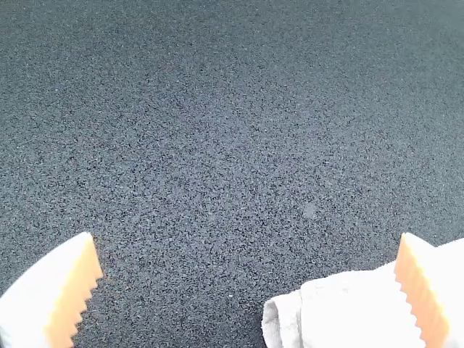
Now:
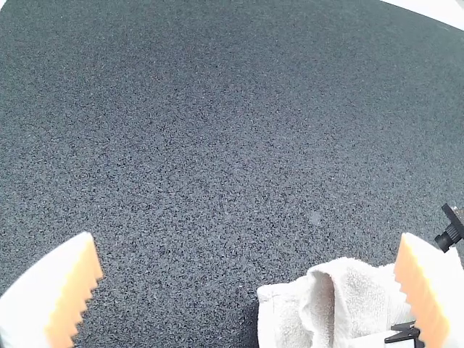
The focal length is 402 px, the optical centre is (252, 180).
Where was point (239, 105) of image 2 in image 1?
[218, 86]
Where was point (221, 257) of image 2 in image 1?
[207, 265]
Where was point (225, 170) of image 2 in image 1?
[206, 164]
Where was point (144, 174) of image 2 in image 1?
[116, 176]
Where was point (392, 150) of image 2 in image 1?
[391, 124]
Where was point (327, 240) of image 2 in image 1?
[324, 234]
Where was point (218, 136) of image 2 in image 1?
[196, 124]
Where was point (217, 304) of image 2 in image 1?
[207, 318]
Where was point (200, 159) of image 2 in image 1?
[177, 153]
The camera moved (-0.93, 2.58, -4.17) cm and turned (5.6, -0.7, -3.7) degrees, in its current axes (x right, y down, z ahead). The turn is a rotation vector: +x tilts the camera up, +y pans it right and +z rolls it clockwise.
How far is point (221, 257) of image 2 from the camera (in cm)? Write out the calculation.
In image 1: (207, 265)
Lens distortion: small
With the camera's turn undone = (207, 265) rotated by (-5.6, 0.7, 3.7) degrees = (204, 304)
Disparity in y = 304 - 257 = 47 px
Pixels from centre = 304 - 180 = 124 px
Depth = (focal length * move down - pixels from centre * move ahead) / disparity = (402 * 2.58 - 124 * (-4.17)) / 47 = (1037.16 - (-517.08)) / 47 = 1554.24 / 47 = 33.1 cm
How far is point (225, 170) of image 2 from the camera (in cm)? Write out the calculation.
In image 1: (206, 164)
Lens distortion: small
With the camera's turn undone = (206, 164) rotated by (-5.6, 0.7, 3.7) degrees = (211, 201)
Disparity in y = 201 - 170 = 31 px
Pixels from centre = 201 - 180 = 21 px
Depth = (focal length * move down - pixels from centre * move ahead) / disparity = (402 * 2.58 - 21 * (-4.17)) / 31 = (1037.16 - (-87.57)) / 31 = 1124.73 / 31 = 36.3 cm
